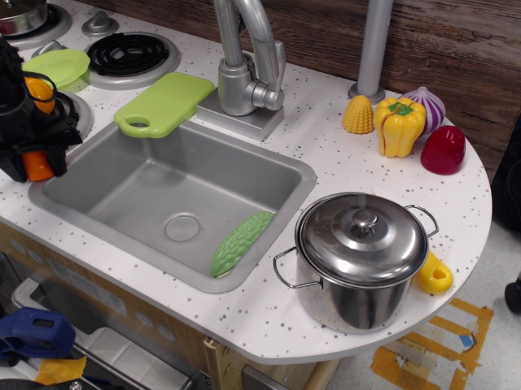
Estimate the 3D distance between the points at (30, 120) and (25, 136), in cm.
1.8
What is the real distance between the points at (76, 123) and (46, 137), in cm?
3.7
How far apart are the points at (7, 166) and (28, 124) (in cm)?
6.4
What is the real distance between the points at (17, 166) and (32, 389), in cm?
29.8
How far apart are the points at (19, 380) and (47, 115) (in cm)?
28.9
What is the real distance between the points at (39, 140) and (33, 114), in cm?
2.8
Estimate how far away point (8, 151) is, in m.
0.482
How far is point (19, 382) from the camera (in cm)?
26.8
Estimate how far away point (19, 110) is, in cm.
43.0
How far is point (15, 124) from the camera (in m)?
0.449
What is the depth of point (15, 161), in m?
0.500
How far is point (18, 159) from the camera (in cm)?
50.9
